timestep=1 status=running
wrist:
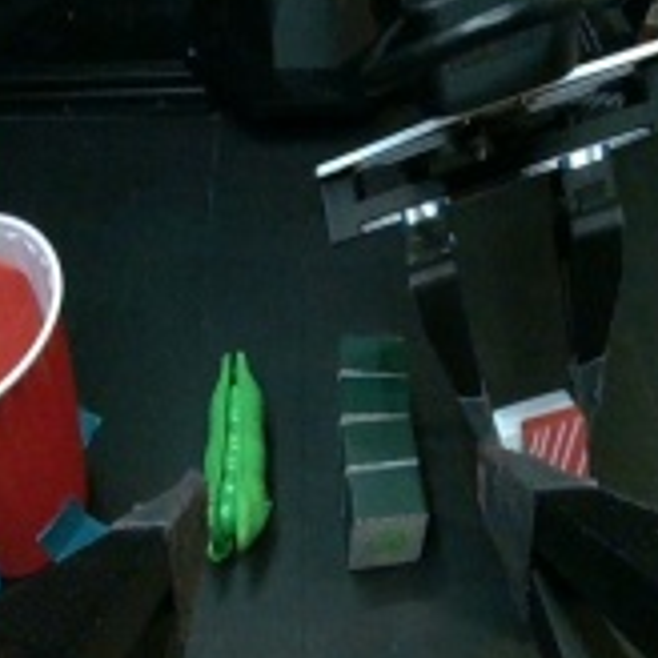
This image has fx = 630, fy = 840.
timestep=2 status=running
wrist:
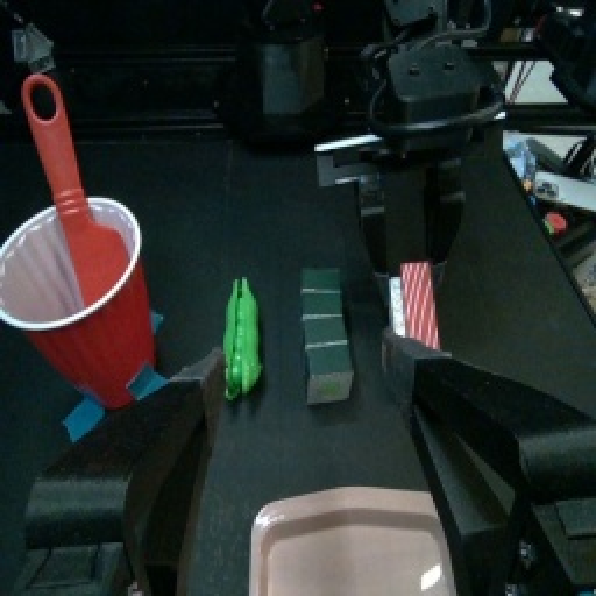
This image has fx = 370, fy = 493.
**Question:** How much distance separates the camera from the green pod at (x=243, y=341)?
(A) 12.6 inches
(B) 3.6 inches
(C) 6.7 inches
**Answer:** A

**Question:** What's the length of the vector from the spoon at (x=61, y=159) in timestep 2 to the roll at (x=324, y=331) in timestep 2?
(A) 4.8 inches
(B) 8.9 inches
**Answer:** B

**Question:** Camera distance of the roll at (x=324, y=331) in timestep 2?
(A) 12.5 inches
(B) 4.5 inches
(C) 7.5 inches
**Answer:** A

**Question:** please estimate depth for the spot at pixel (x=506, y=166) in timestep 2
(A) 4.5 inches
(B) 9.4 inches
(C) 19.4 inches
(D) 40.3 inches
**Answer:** C

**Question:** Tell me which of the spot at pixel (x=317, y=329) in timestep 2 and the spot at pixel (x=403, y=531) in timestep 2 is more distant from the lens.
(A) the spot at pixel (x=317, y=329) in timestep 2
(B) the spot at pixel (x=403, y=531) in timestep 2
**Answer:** A

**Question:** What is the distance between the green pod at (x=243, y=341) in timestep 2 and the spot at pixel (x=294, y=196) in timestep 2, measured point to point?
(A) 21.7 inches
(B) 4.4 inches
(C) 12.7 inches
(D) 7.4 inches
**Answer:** D

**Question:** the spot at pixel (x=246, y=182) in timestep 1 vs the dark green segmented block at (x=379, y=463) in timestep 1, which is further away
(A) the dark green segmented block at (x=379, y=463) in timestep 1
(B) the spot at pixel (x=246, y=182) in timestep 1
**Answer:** B

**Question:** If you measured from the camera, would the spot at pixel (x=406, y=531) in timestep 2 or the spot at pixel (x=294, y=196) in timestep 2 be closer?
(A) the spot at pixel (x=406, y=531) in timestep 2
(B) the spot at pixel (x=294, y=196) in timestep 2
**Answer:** A

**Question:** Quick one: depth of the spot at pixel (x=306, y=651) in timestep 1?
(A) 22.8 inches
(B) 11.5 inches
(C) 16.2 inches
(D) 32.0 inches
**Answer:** B

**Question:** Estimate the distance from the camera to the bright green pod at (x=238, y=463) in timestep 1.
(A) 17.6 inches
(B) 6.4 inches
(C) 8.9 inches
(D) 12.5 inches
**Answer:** D

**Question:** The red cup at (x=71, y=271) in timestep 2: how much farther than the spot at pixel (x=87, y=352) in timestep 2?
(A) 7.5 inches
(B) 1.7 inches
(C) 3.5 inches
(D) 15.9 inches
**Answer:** B

